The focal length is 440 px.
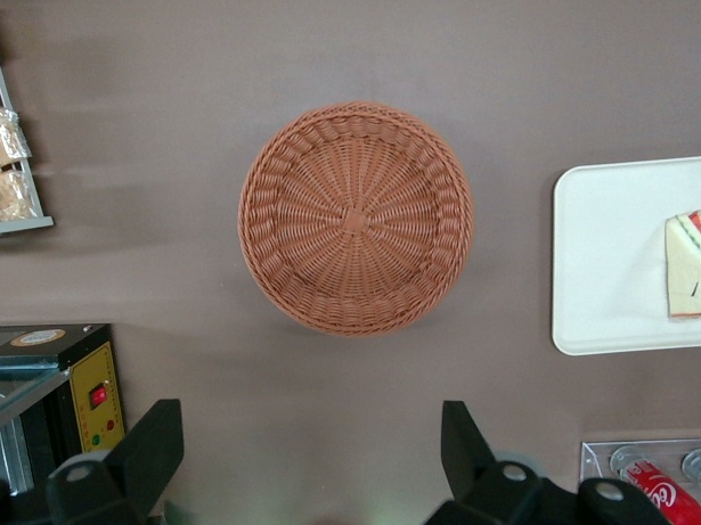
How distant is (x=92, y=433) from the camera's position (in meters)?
0.590

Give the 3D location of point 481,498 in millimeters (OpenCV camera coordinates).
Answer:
(28, 51, 94)

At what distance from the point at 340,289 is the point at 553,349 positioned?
0.323m

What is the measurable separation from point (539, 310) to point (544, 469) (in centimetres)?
25.9

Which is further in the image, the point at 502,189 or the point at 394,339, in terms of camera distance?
the point at 394,339

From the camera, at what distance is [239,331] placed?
0.642 meters

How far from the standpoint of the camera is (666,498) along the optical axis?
1.909 feet

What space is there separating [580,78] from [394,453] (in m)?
0.589

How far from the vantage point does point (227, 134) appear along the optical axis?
23.13 inches

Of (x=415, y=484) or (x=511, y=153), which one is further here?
(x=415, y=484)

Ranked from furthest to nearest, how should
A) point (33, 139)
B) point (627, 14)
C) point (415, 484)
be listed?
1. point (415, 484)
2. point (33, 139)
3. point (627, 14)

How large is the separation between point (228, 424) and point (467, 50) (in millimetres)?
627

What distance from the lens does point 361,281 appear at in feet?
2.000

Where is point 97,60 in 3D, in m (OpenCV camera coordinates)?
(-0.330, -0.263, 0.572)

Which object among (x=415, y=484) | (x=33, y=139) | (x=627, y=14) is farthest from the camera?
(x=415, y=484)

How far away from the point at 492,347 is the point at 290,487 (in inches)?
15.14

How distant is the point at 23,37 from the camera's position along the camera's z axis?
568 mm

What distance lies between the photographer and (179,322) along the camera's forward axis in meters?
0.641

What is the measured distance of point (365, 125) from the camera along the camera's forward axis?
0.547 metres

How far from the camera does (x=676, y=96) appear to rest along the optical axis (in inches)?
22.44

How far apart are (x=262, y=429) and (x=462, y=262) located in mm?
394

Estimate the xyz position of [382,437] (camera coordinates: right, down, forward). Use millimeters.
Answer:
(49, 268, 672)

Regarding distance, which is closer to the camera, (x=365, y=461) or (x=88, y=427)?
(x=88, y=427)
